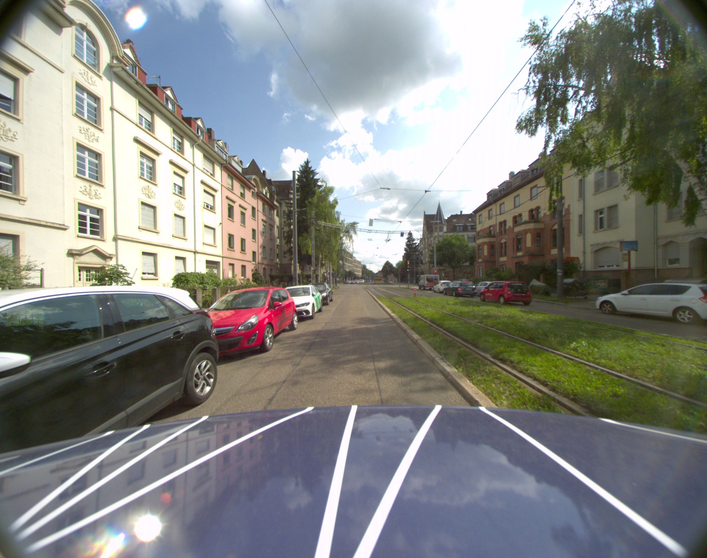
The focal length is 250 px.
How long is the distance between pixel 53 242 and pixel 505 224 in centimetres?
4730

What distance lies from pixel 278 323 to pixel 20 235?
12477 mm

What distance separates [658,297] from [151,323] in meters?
15.5

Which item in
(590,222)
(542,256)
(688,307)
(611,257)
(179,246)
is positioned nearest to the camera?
(688,307)

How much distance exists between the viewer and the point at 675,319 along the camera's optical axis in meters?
8.84

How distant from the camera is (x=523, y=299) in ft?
47.5

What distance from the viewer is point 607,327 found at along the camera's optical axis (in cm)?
886

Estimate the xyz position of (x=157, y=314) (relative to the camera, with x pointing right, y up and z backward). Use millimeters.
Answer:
(-2321, -383, -2924)

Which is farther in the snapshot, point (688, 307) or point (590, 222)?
point (590, 222)

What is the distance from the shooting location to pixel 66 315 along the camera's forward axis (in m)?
2.03

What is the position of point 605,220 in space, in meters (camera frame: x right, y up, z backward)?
(21.80, 5.32, -21.61)

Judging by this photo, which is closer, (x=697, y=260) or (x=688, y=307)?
(x=688, y=307)

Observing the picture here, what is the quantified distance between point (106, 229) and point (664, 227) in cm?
3727

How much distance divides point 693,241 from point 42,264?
3762cm

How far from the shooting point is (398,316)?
1070 cm

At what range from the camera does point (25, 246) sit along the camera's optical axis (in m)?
10.3

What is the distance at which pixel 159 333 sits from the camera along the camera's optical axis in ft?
9.46

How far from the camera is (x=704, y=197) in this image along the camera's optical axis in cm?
938

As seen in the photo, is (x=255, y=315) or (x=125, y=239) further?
(x=125, y=239)

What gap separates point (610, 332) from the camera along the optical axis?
727cm

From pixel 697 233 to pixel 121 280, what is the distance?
3352 cm

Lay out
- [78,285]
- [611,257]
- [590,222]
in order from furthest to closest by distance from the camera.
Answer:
[590,222] → [611,257] → [78,285]

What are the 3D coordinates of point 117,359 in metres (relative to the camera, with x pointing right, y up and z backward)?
(-2.18, -0.72, -2.29)
